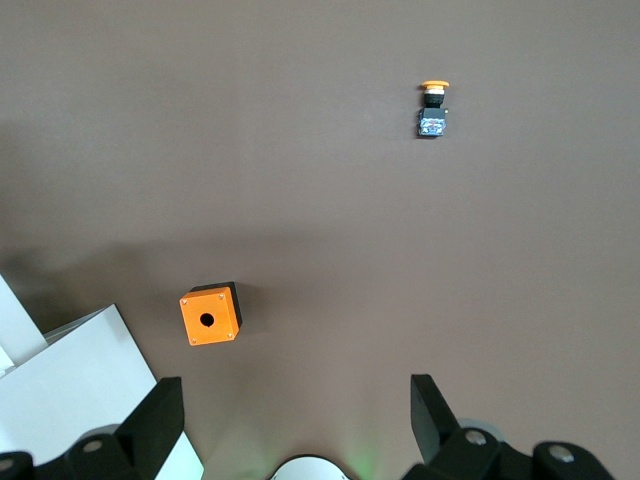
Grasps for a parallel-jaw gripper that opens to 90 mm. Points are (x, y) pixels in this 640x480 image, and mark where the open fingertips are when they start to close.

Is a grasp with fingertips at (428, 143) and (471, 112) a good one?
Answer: No

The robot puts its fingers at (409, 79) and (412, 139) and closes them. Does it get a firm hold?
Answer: No

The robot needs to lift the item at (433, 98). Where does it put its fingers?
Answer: [[412, 109], [449, 111]]

